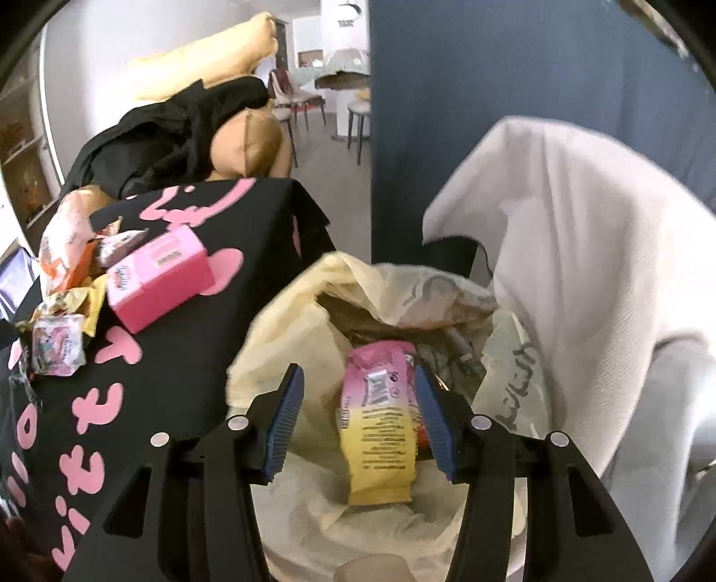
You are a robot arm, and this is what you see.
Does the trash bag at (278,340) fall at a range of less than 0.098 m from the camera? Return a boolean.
False

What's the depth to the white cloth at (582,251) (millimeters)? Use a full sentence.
Looking through the camera, the white cloth at (582,251) is about 129 mm away.

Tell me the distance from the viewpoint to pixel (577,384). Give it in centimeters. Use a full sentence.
The camera sees pixel (577,384) at a depth of 12.3 cm.

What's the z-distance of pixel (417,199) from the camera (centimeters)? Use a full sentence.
From where the picture was taken, pixel (417,199) is about 36.6 cm away.

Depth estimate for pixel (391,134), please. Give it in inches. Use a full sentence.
The estimated depth of pixel (391,134) from the camera is 11.9 in.

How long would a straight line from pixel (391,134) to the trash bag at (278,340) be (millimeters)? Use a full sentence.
Pixel (391,134) and the trash bag at (278,340) are 285 mm apart.

